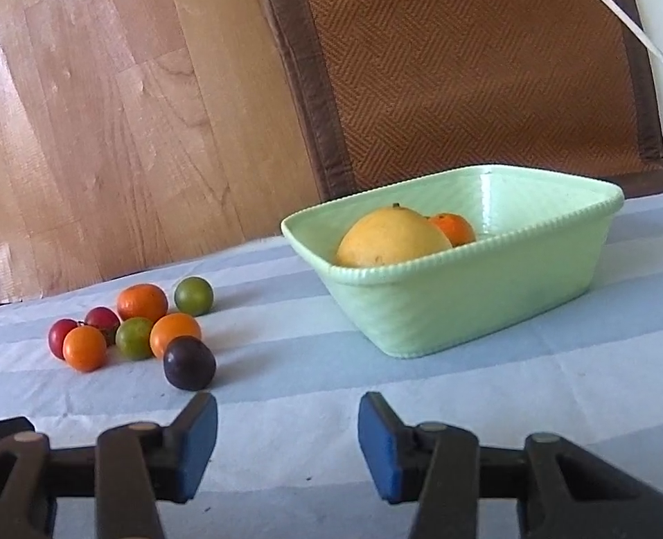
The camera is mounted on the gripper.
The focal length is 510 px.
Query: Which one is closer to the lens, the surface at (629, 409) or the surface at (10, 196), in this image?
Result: surface at (629, 409)
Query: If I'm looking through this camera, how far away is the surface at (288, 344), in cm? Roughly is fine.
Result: 29
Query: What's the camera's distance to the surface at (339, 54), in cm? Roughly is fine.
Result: 46
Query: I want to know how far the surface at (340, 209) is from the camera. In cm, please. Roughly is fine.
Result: 37
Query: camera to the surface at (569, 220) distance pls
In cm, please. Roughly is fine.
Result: 22
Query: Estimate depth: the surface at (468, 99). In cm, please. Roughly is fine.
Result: 47
